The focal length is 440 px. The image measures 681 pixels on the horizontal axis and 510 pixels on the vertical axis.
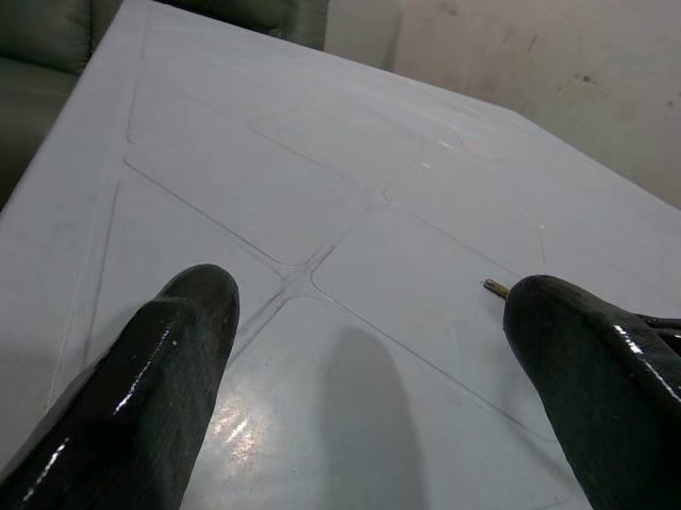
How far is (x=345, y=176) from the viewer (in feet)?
0.87

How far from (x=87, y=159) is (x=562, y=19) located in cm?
116.1

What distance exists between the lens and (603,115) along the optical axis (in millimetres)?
934

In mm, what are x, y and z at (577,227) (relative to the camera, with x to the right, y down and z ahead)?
(177, -20, 333)

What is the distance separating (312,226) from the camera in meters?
0.20

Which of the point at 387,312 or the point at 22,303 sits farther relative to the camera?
the point at 387,312

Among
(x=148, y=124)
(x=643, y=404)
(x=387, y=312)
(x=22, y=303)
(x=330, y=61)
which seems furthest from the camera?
(x=330, y=61)

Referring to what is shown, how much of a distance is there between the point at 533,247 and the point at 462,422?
171 millimetres

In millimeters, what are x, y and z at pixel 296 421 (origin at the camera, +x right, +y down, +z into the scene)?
(-13, 42, 108)

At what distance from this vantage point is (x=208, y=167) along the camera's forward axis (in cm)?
21.6

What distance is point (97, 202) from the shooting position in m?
0.16

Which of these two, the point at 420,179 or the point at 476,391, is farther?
the point at 420,179

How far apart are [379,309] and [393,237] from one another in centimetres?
6.3

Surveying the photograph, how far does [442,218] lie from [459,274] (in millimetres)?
64

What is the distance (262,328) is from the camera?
0.13m

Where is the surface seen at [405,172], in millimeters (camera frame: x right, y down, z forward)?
(43, -59, 314)

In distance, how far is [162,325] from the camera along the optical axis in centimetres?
6.9

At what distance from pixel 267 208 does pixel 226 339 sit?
11.2 centimetres

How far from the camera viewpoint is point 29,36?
0.98 m

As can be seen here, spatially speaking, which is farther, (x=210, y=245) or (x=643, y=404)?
(x=210, y=245)

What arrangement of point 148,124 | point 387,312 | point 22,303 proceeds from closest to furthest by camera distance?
1. point 22,303
2. point 387,312
3. point 148,124

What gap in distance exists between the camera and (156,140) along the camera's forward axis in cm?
22.4
